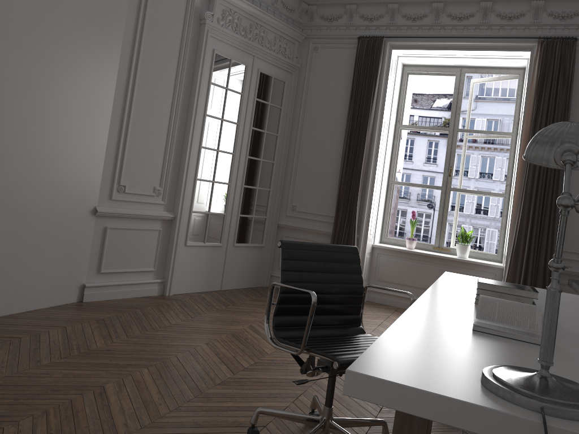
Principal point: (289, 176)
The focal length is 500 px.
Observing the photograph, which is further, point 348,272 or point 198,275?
point 198,275

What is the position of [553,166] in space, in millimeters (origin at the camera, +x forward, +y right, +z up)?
(1319, 696, 25)

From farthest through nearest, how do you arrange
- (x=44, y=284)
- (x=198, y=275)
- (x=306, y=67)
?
(x=306, y=67)
(x=198, y=275)
(x=44, y=284)

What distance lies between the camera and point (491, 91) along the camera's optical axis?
8778 mm

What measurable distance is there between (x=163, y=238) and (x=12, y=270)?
1489 millimetres

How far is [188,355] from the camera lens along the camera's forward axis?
330 cm

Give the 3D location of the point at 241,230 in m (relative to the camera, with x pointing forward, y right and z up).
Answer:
(5.68, -0.54, -0.61)

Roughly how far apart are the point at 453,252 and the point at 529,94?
6.68ft

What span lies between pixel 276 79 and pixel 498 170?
4729 mm

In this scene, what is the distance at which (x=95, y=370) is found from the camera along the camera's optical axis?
283cm

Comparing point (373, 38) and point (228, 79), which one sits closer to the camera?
point (228, 79)

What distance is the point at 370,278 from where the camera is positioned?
6.09 meters

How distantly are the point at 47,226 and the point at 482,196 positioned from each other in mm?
7096

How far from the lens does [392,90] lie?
612 centimetres

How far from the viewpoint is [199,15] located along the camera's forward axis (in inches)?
197

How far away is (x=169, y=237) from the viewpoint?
16.2 feet

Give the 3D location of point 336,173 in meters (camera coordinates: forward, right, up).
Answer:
(6.00, 0.57, 0.04)

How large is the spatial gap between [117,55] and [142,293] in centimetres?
219

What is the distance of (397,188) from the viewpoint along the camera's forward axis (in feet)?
30.0

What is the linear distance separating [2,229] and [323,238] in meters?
3.49

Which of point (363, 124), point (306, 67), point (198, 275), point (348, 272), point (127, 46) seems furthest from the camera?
point (306, 67)

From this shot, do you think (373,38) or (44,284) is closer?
(44,284)

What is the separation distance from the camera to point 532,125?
5.11m
